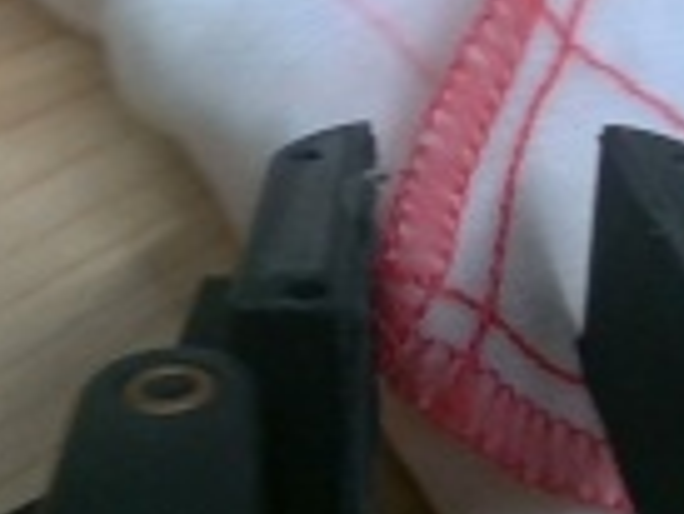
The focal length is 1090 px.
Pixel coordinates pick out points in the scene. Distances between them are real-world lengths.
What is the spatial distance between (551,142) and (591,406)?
2.7 cm

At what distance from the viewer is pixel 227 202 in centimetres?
12.2

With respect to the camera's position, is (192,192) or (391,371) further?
(192,192)

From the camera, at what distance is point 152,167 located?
0.430 feet

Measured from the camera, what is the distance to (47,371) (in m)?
0.118

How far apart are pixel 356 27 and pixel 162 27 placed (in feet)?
0.066

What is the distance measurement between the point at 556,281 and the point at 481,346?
1.0 cm

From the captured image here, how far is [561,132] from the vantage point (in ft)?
0.358

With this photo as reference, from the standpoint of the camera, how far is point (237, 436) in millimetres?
66

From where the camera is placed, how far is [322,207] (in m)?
0.085

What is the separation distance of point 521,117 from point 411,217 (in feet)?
0.058

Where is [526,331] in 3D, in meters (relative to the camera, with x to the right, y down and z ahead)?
(0.017, 0.007, 0.100)

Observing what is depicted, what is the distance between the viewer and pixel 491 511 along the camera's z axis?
0.320 ft

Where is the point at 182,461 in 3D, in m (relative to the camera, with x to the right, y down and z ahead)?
(-0.009, 0.012, 0.064)

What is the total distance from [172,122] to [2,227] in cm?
2.4

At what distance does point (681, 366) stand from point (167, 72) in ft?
0.201

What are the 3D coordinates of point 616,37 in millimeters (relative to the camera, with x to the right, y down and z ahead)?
(31, -25, 119)

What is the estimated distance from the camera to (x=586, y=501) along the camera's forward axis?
0.096 metres

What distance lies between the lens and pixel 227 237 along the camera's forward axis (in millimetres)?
127
